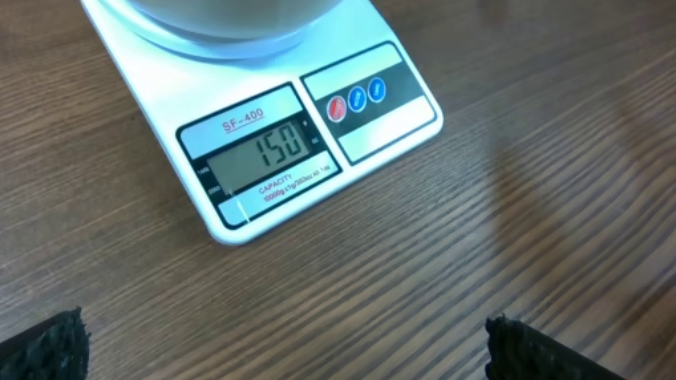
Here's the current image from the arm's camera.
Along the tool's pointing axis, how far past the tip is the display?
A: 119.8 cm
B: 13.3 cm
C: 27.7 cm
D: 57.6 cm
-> B
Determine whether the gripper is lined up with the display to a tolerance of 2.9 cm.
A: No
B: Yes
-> B
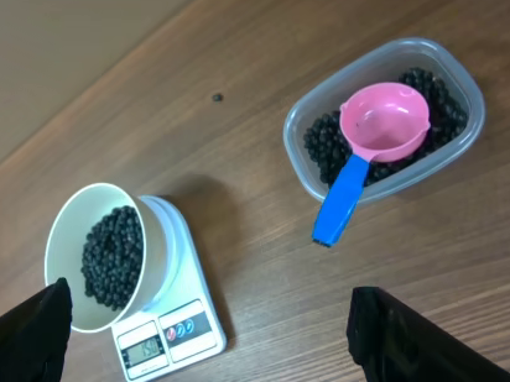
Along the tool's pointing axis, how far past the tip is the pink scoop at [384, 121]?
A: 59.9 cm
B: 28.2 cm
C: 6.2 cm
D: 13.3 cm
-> B
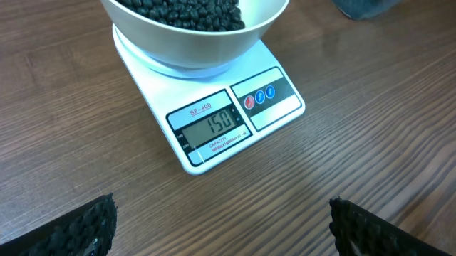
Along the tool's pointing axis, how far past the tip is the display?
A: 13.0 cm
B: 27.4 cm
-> A
